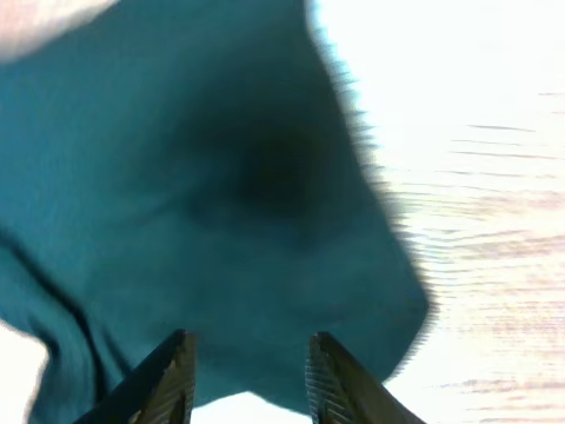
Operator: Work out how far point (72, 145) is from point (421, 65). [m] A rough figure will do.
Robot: Roughly 0.17 metres.
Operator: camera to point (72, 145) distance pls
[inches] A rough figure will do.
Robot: Point (72, 145) sits about 7 inches away.
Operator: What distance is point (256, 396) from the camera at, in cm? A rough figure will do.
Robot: The depth is 23 centimetres.
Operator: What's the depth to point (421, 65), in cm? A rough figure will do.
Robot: It's roughly 18 centimetres from the lens.
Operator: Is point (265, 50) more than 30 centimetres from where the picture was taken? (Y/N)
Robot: N
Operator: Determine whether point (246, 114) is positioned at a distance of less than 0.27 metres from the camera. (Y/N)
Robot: Y
